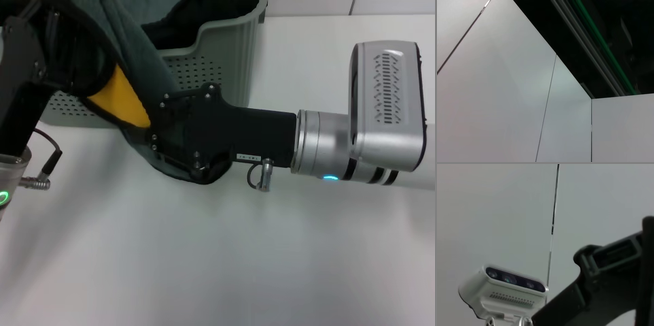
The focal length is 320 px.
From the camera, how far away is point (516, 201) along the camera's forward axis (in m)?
0.68

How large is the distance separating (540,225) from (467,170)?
186mm

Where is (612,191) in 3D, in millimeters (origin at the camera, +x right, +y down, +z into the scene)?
(143, -115, 688)

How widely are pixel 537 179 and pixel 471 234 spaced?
179 mm

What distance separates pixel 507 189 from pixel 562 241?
15.7 cm

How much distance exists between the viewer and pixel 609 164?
2.231 feet

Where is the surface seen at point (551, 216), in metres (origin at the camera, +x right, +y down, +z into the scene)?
(0.012, -0.061, 0.680)

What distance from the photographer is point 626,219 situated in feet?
2.27

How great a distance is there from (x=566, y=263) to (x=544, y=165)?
8.26 inches

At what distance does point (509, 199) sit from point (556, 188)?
0.10m

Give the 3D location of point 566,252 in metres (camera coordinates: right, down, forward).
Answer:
(0.046, 0.016, 0.683)

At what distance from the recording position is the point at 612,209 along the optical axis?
2.259 ft

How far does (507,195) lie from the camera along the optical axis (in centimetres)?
67.7

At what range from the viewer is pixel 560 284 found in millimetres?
683

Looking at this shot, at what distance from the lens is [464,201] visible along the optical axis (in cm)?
67.5

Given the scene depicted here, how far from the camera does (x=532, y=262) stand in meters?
0.68

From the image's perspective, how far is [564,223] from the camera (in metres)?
0.68

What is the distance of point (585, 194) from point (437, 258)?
0.34 metres
